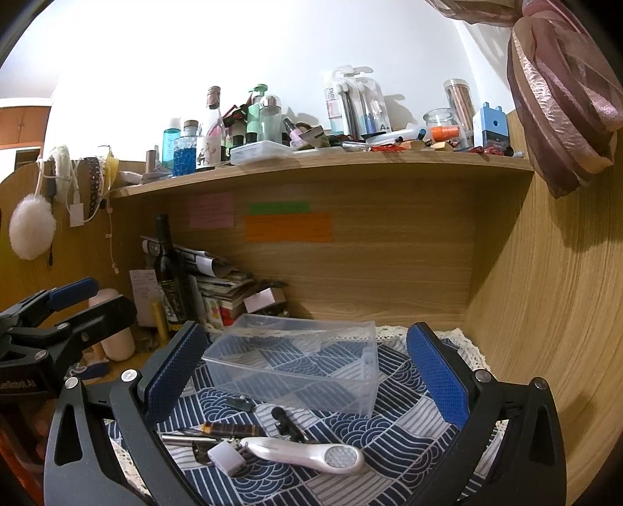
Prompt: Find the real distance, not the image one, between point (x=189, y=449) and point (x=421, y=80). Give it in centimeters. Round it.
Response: Roughly 79 cm.

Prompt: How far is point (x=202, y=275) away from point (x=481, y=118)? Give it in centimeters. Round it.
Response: Estimated: 61 cm.

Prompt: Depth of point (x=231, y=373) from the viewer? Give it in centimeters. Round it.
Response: Approximately 31 cm.

